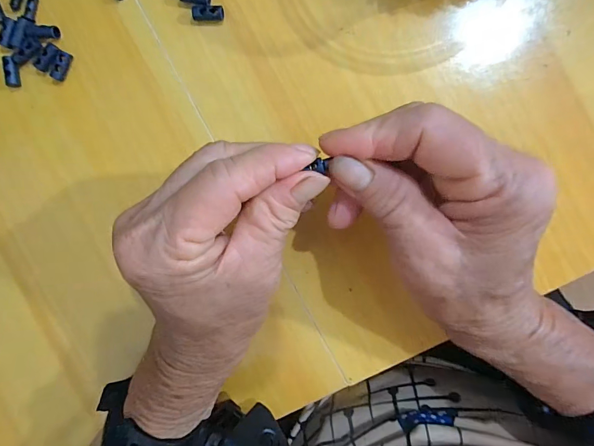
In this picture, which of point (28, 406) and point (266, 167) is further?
point (28, 406)

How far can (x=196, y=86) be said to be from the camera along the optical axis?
21.5 cm

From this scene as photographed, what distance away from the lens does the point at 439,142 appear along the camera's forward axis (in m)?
0.131

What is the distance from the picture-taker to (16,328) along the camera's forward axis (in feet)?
0.812

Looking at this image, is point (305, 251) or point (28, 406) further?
point (28, 406)

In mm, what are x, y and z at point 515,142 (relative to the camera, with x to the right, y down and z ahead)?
(126, -47, 205)

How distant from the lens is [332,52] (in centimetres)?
20.7

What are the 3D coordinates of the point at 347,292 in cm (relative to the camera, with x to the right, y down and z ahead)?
(3.1, 4.2, 22.3)

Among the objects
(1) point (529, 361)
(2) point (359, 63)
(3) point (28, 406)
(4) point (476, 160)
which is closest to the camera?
(4) point (476, 160)

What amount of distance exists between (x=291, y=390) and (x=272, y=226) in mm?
135

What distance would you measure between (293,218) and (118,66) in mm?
158

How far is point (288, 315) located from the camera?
0.754 feet

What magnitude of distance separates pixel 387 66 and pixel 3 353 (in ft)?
1.051

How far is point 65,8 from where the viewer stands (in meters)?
0.216

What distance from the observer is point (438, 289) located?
144 mm

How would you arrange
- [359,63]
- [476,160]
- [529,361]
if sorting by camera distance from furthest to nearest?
1. [359,63]
2. [529,361]
3. [476,160]

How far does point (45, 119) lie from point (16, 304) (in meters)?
0.128

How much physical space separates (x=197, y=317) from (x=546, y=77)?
0.227 metres

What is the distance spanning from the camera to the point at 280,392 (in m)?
0.236

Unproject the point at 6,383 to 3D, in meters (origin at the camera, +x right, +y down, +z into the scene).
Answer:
(-0.203, 0.111, 0.250)

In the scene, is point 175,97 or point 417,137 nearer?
point 417,137

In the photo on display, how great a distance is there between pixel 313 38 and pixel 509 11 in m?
0.112

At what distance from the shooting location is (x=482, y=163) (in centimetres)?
12.7
